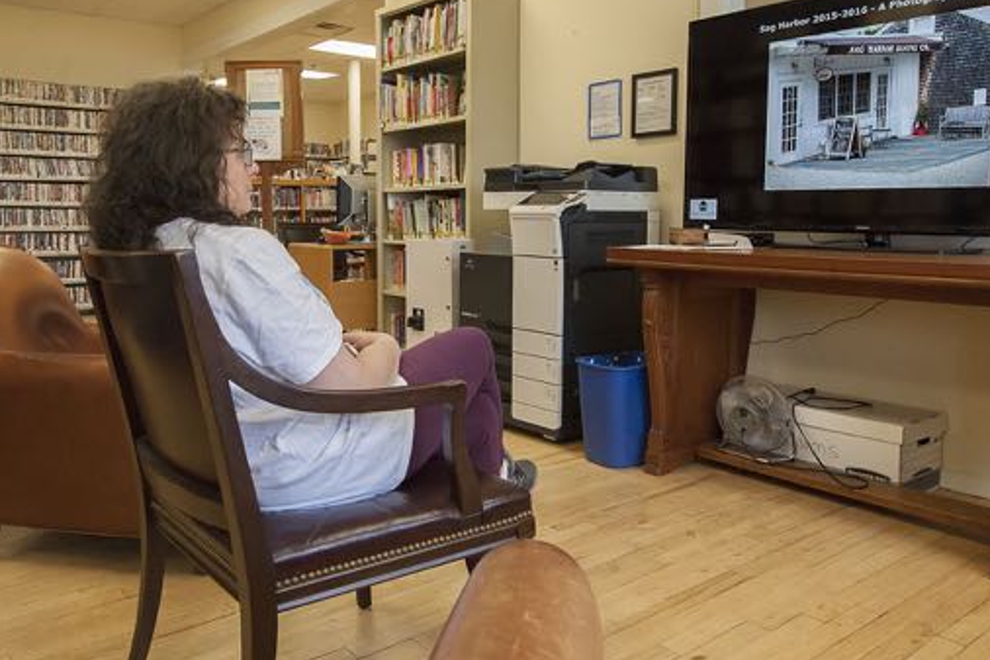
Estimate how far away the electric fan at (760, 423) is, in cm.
293.8
